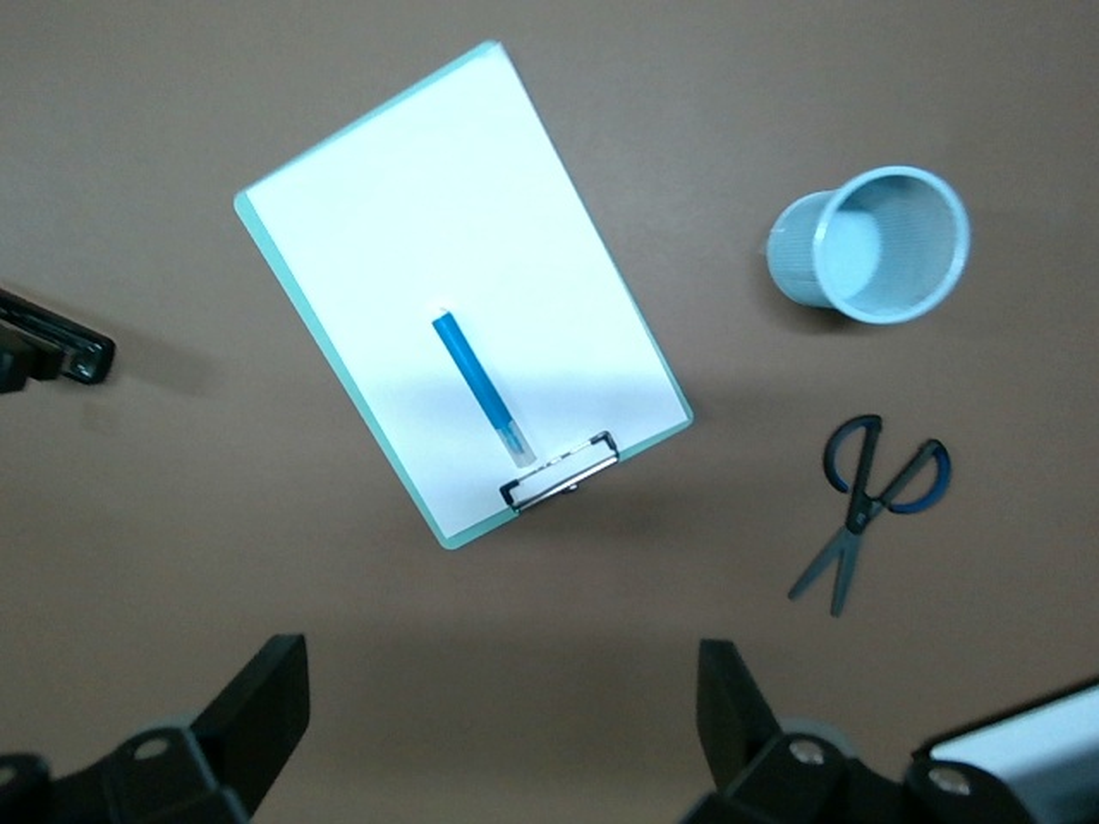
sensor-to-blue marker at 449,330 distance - 482 millimeters
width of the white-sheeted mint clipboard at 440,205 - 220 millimeters
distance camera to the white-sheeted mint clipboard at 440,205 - 477 millimeters
